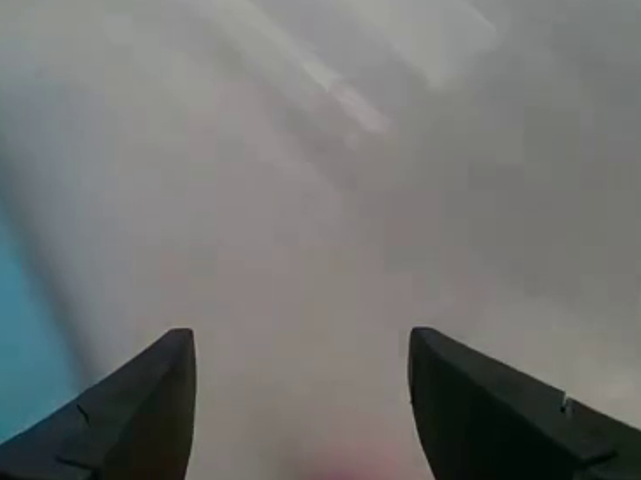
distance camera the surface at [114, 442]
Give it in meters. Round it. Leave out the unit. 0.06
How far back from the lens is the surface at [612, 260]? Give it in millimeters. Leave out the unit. 143
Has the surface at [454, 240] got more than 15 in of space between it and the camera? No
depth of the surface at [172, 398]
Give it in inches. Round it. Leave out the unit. 3
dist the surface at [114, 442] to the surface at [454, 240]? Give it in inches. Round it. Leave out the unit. 4
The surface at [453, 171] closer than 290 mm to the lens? Yes
